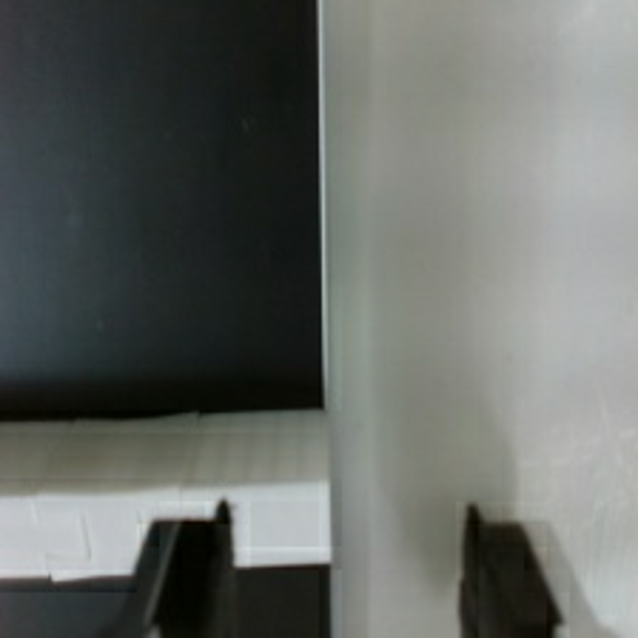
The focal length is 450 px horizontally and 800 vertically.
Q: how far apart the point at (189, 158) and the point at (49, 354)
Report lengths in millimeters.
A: 74 millimeters.
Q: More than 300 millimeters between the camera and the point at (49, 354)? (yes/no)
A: No.
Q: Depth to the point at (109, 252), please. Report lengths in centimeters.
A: 17.1 centimeters.
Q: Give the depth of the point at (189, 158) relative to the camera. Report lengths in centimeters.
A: 16.4 centimeters.
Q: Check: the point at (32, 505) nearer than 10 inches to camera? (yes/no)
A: Yes.
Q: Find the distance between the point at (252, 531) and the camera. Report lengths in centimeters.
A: 16.4 centimeters.
